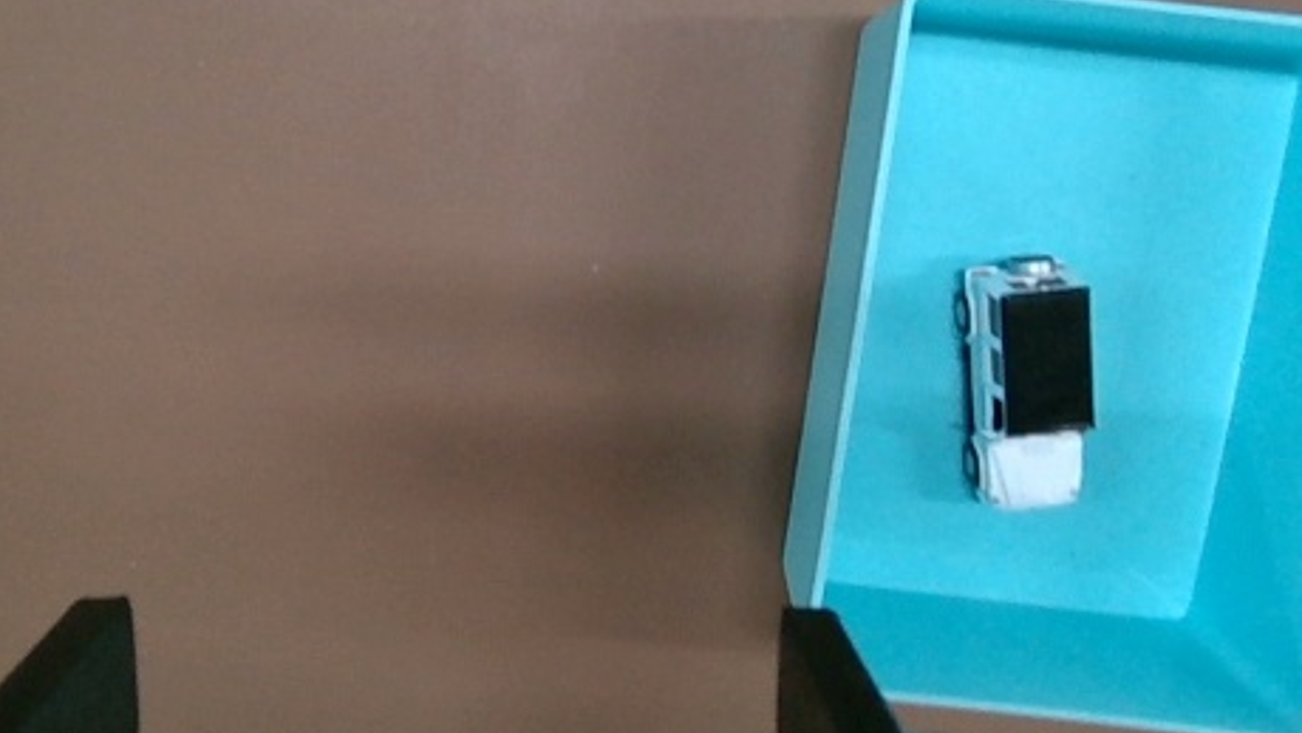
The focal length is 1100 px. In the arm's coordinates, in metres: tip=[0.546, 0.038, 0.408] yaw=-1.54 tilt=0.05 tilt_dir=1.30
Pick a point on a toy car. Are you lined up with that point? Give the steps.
Toy car: at (1026, 304)
Going straight down, the gripper lands at: (545, 270)
Gap right in the picture ~ 0.230 m
Gap up in the picture ~ -0.012 m
Picture right, in the arm's axes = (cos(yaw), sin(yaw)) = (cos(-1.54), sin(-1.54)) = (0.031, -1.000)
Picture up, in the arm's axes = (-sin(yaw), cos(yaw)) = (1.000, 0.031)
Move = gap right * picture right + gap up * picture up = 0.230 * (0.031, -1.000) + (-0.012) * (1.000, 0.031) = (-0.005, -0.230) m
New position = tip + move = (0.546, 0.038) + (-0.005, -0.230) = (0.541, -0.192) m
Distance to move = sqrt((-0.005)**2 + (-0.230)**2) = 0.230 m
Lined up (within 0.02 m)? 0.230 >= 0.02, so no
